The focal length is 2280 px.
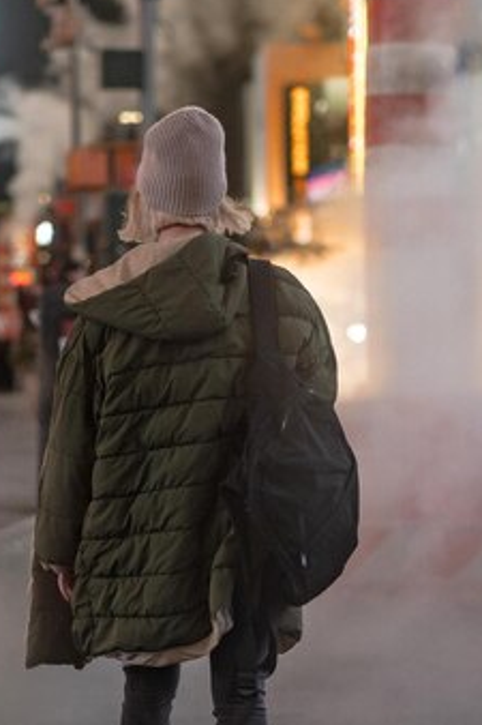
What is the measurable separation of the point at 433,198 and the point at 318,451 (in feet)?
23.7

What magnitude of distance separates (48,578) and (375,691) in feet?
8.81

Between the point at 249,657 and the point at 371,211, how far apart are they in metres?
7.45

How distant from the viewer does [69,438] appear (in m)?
4.37

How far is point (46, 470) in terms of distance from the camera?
4.42 metres

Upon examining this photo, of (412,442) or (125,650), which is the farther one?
(412,442)

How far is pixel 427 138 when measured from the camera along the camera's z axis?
39.4 ft

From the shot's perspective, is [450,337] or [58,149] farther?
[58,149]

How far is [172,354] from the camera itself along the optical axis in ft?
14.1

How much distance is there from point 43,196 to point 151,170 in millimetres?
63644

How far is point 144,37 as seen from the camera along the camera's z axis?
20.2 m

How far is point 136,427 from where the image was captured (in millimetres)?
4303

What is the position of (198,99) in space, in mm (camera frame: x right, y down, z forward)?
(-1297, -7940, 69208)

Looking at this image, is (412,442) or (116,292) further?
(412,442)

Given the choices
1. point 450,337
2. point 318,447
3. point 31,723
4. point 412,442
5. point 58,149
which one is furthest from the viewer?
point 58,149

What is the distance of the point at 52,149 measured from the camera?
2763 inches

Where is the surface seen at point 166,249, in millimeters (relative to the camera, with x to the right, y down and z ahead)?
(-143, -214, 4354)

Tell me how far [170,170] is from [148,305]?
1.10 ft

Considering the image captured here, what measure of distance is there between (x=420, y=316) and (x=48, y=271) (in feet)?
18.4

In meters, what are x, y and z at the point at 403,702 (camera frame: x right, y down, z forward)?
(0.49, 1.01, 6.79)

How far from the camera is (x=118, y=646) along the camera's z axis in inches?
168

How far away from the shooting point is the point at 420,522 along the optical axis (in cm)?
885

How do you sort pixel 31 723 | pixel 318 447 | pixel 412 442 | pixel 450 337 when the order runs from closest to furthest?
pixel 318 447 < pixel 31 723 < pixel 412 442 < pixel 450 337
